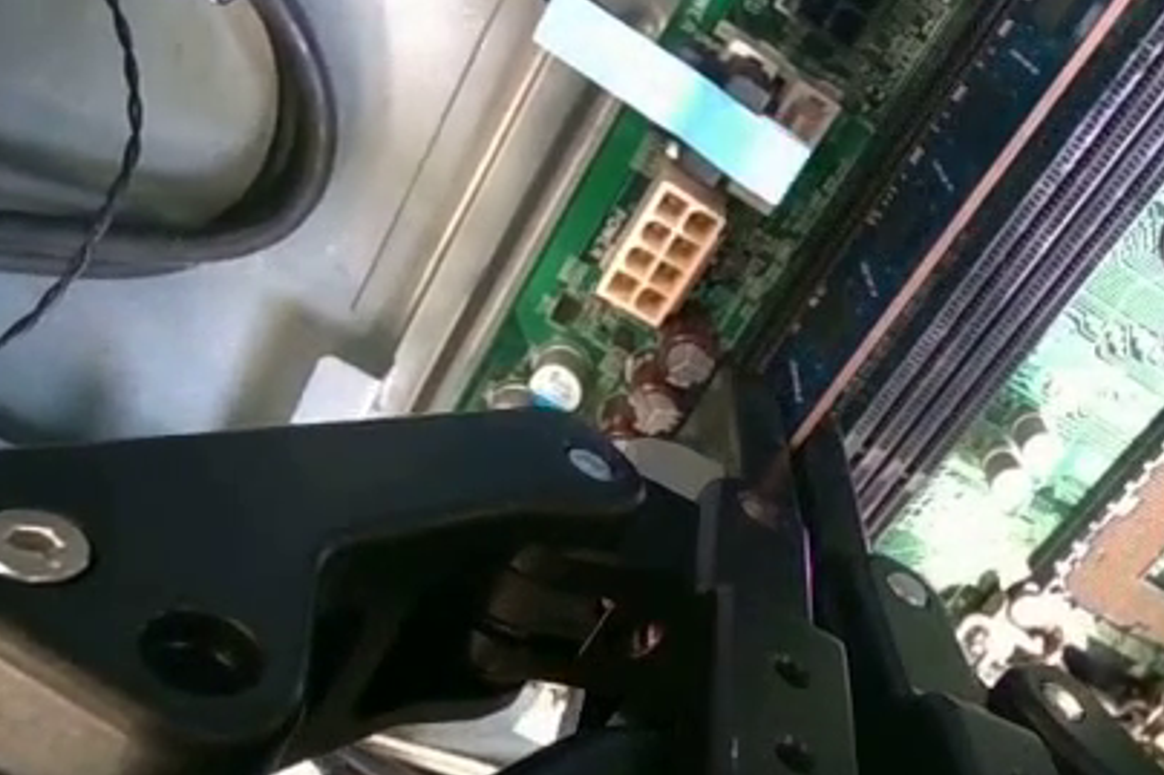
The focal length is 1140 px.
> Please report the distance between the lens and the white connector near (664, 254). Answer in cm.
It's 15.1 centimetres away.
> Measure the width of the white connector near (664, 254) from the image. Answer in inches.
It's about 0.5 inches across.
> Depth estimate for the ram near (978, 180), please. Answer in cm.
That's 13.3 centimetres.
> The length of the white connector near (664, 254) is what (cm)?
I make the white connector near (664, 254) about 2.0 centimetres.
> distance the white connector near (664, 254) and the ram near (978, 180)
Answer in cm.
4.2 centimetres or so.
